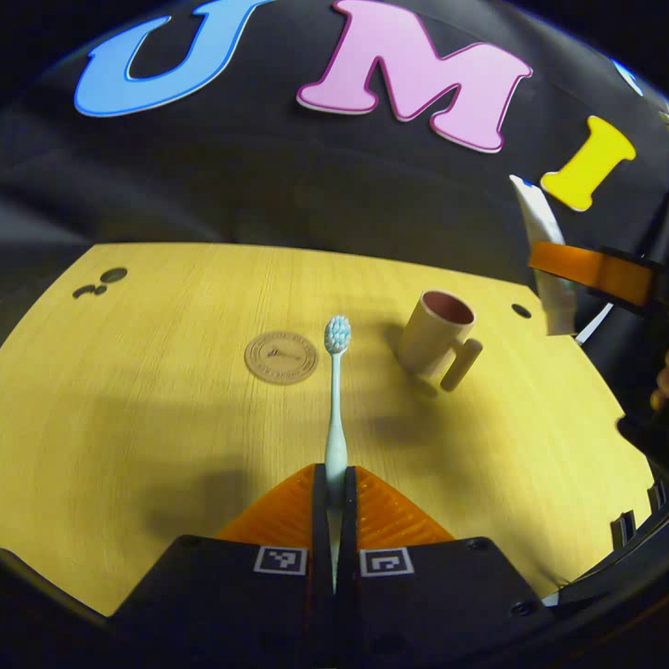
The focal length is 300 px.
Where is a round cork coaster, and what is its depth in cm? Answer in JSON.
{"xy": [281, 358], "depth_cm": 34.4}
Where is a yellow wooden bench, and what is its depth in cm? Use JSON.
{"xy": [117, 417], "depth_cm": 23.2}
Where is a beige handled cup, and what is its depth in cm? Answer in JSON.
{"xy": [436, 337], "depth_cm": 31.8}
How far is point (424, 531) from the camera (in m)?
0.08
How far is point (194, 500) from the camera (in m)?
0.20
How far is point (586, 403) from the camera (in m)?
0.39
